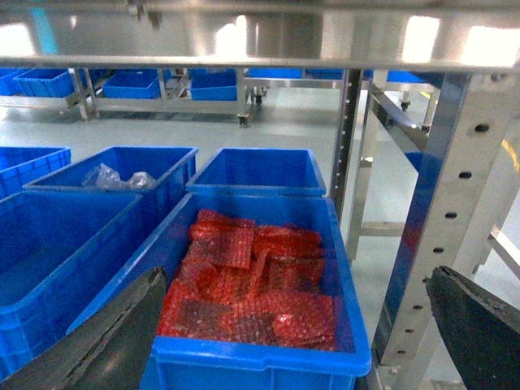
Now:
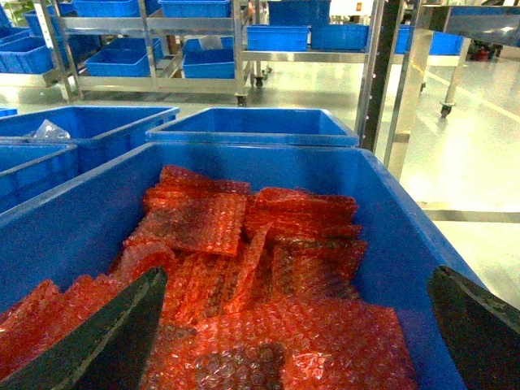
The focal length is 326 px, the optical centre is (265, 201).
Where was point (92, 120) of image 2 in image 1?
[129, 157]
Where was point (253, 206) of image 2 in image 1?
[257, 237]
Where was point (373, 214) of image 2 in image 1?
[327, 244]
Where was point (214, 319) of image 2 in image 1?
[240, 302]
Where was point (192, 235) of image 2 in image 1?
[223, 256]
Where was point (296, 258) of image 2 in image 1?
[283, 269]
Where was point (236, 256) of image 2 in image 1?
[249, 269]
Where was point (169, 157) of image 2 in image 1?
[202, 202]
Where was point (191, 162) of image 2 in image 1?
[217, 206]
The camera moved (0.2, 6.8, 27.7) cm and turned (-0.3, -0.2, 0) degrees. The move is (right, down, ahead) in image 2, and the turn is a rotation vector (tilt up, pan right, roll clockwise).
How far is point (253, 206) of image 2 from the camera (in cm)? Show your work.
In image 1: (257, 237)
Lens distortion: small
Corrected for the turn = (257, 237) rotated by (0.3, 0.2, 0) degrees = (258, 235)
Parallax in y = 235 − 206 = 29 px
Pixels from centre = 235 − 201 = 34 px
Depth = (focal length × move down − pixels from centre × move ahead) / parallax = (326 × 6.8 − 34 × 27.7) / 29 = (2216.8 − 941.8) / 29 = 1275 / 29 = 44.0 cm
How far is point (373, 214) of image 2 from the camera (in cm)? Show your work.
In image 1: (327, 244)
Lens distortion: small
Corrected for the turn = (327, 244) rotated by (0.3, 0.2, 0) degrees = (328, 242)
Parallax in x = 328 − 373 = -45 px
Pixels from centre = 328 − 265 = 63 px
Depth = (focal length × move right − pixels from centre × move ahead) / parallax = (326 × 0.2 − 63 × 27.7) / (-45) = (65.2 − 1745.1) / (-45) = -1679.9 / (-45) = 37.3 cm
